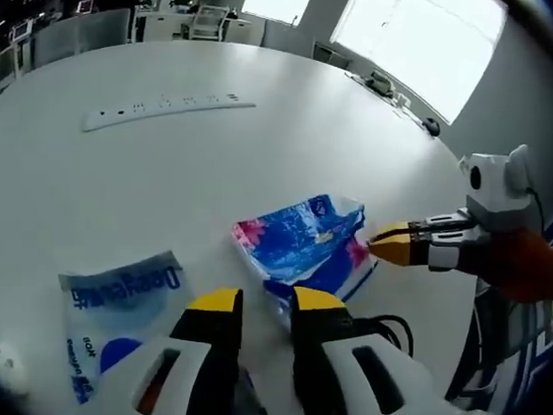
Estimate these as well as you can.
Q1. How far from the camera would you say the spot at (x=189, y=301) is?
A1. ~11.8cm

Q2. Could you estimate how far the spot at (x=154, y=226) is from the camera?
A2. ~15.5cm

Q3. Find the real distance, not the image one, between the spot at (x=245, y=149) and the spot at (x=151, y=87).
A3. ~23.1cm

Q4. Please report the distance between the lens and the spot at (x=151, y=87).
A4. ~28.0cm

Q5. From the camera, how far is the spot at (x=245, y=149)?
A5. ~25.4cm

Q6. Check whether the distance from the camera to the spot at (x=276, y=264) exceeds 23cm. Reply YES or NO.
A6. NO

